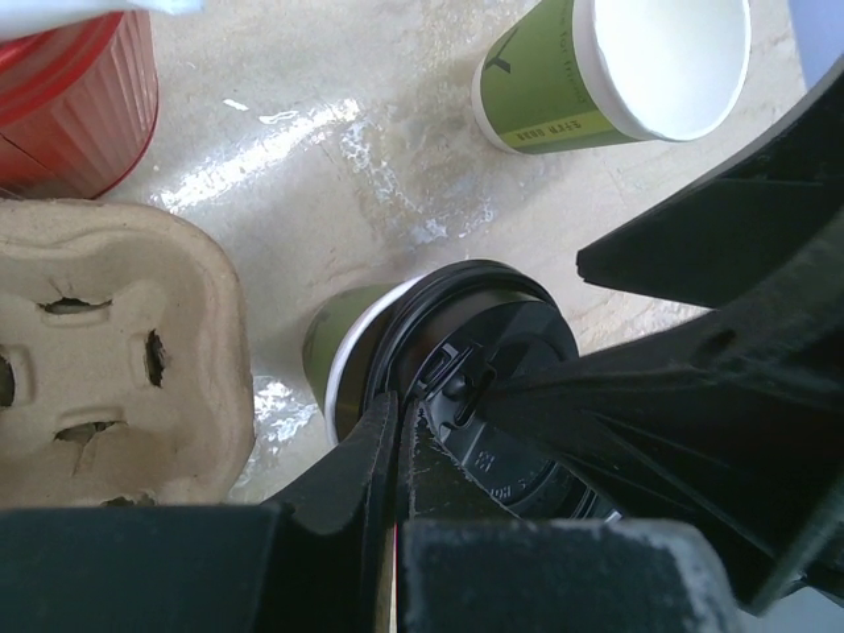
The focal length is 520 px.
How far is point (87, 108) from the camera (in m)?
0.119
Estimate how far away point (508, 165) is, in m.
0.301
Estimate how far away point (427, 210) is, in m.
0.281
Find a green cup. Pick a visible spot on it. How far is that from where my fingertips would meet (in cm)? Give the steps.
Where the fingertips would meet: pixel (402, 405), depth ≈ 14.8 cm
Green cup: pixel (590, 73), depth ≈ 19.4 cm
Ahead = object depth - fingertip depth = 19.4 - 14.8 = 4.6 cm
Right of the fingertips ≈ 6.9 cm
Down from the fingertips ≈ -11.9 cm
Distance = √(ahead² + right² + down²) = √(4.6² + 6.9² + (-11.9)²) = 14.5 cm
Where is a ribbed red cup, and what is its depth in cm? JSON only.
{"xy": [77, 82], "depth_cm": 10.0}
